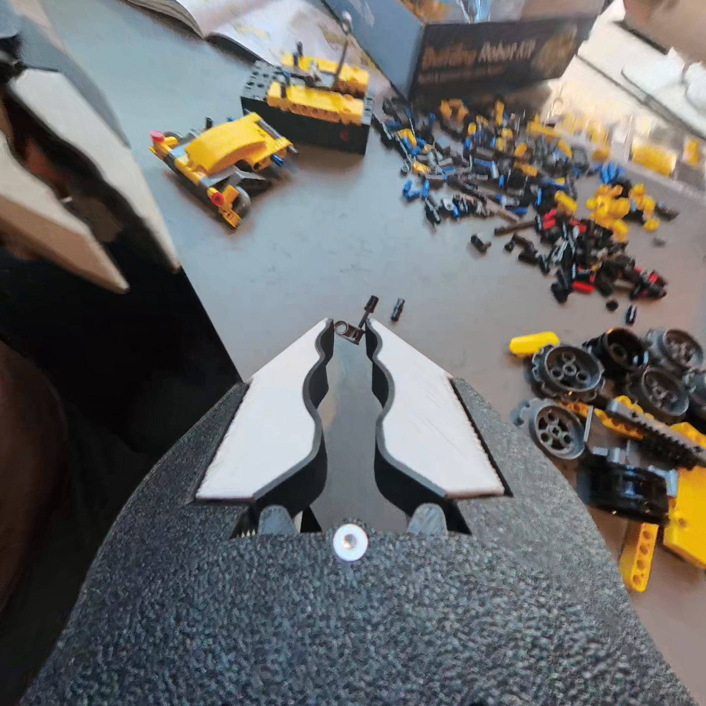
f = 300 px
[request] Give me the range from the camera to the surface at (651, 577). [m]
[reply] 0.153 metres
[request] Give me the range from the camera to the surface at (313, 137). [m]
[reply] 0.251 metres
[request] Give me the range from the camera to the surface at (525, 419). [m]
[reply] 0.170 metres
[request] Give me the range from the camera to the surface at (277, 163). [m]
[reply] 0.220 metres
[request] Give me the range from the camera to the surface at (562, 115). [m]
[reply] 0.340 metres
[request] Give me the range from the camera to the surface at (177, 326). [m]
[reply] 0.328 metres
